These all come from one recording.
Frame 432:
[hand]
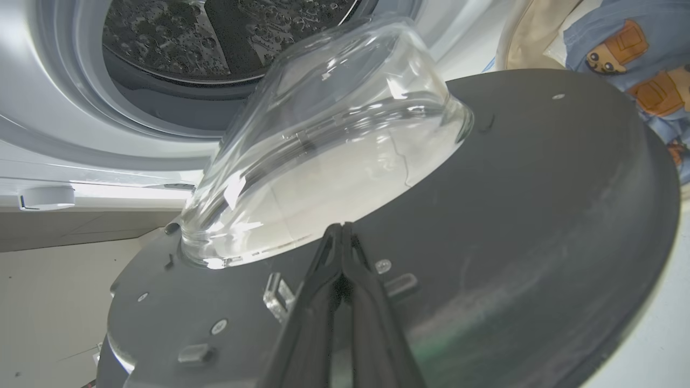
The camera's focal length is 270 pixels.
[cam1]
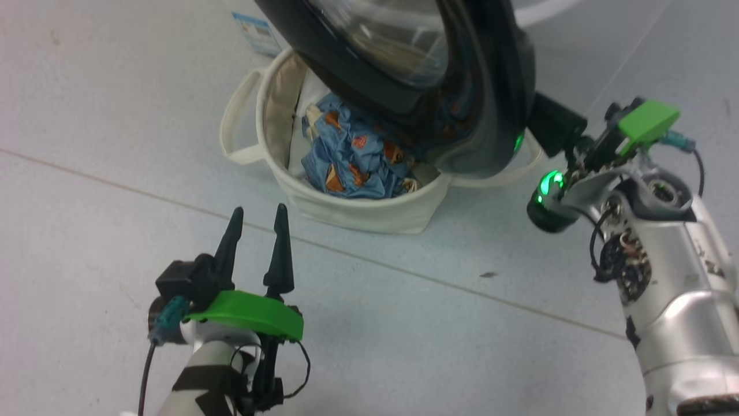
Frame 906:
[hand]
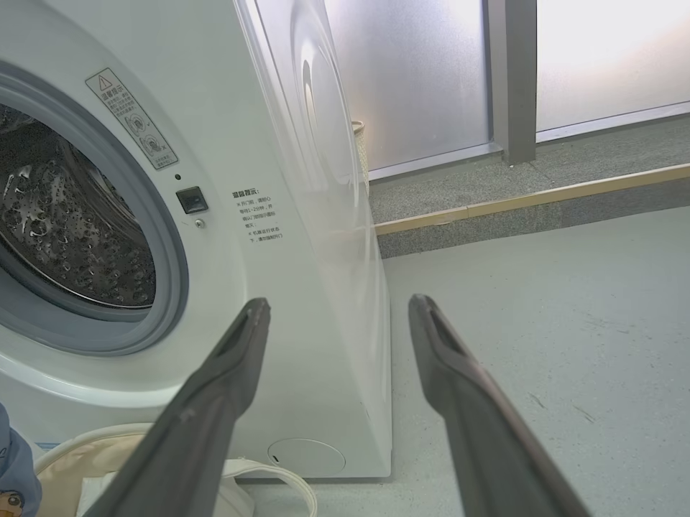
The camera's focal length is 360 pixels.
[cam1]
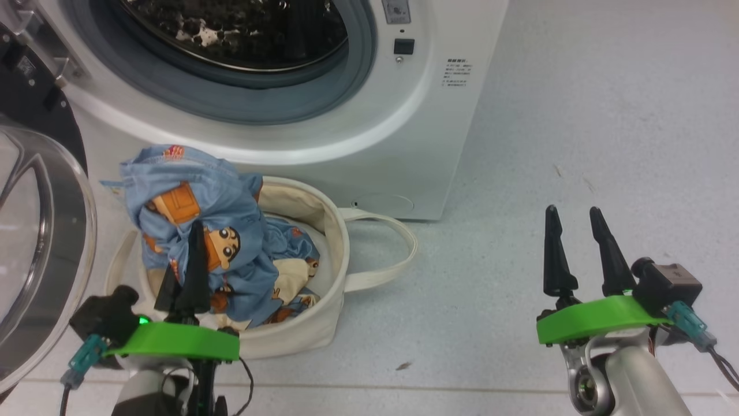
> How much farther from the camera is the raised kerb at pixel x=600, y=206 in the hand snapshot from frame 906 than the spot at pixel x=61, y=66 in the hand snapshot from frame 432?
76.5 cm
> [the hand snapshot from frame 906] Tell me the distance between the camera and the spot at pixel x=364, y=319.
approx. 47.9 cm
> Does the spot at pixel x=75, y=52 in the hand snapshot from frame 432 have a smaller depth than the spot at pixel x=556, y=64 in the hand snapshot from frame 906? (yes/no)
yes
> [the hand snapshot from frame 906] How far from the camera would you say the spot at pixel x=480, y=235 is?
approx. 100.2 cm
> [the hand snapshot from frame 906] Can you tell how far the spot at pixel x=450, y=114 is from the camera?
approx. 119.9 cm
